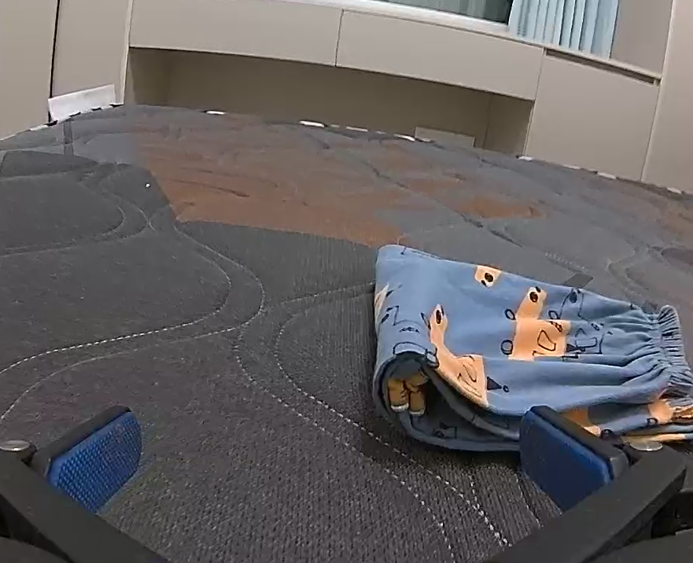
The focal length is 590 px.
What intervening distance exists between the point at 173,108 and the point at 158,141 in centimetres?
43.5

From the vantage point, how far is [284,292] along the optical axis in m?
0.44

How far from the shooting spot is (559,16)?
2132 millimetres

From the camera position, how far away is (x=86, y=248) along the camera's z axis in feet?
1.50

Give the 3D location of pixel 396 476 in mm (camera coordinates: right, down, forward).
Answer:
(23, 89, 259)

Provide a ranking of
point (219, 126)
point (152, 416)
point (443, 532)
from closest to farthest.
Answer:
1. point (443, 532)
2. point (152, 416)
3. point (219, 126)

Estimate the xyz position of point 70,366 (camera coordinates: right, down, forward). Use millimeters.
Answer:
(-152, 48, 298)

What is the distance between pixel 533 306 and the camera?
38.7 cm

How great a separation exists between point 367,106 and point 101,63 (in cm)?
103.8

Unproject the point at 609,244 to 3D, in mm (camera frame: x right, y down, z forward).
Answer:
(361, -50, 751)

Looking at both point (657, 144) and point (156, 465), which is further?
point (657, 144)

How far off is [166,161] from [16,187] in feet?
0.81

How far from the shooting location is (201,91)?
7.229ft

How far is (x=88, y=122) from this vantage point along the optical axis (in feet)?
3.41

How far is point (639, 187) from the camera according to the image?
4.350ft

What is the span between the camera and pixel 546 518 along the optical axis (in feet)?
0.79

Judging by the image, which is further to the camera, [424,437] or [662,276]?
[662,276]

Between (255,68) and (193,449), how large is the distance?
214.3 cm

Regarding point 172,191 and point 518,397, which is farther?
point 172,191

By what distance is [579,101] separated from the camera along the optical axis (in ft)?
6.03

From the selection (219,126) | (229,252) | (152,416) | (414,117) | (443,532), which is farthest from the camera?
(414,117)

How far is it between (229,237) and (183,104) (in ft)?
6.26

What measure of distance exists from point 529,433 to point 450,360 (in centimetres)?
14.3
